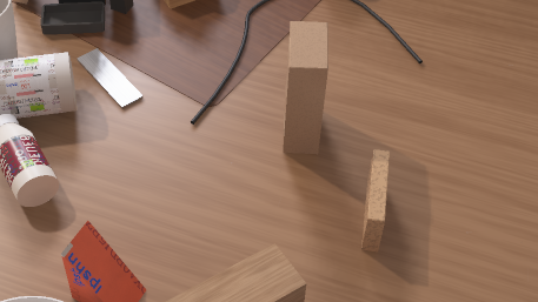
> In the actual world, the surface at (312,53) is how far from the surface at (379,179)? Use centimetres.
13.7
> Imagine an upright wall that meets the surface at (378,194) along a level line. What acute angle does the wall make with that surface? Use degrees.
90
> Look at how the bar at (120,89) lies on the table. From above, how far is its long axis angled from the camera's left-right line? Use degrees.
51
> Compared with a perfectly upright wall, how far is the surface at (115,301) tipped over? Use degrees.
37
